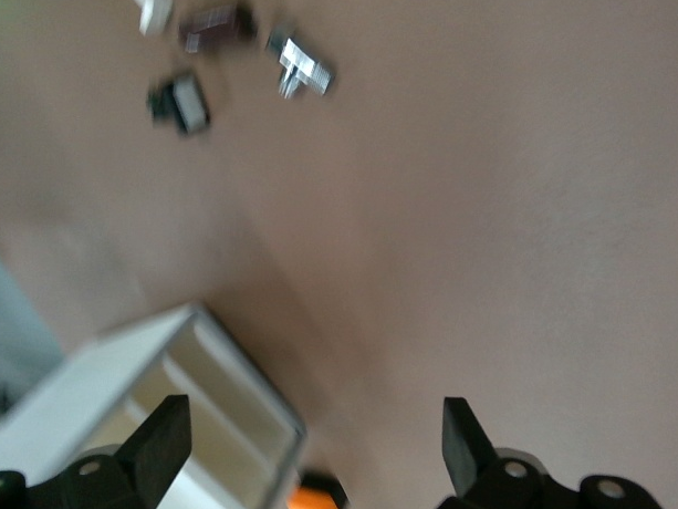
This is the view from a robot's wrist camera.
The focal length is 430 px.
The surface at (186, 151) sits 0.46 metres from the camera.
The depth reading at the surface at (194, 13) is 0.37 metres.
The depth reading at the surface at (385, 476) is 0.67 metres.
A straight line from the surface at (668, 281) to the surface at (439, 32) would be 0.27 metres long.
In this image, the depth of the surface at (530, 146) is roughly 0.32 metres.
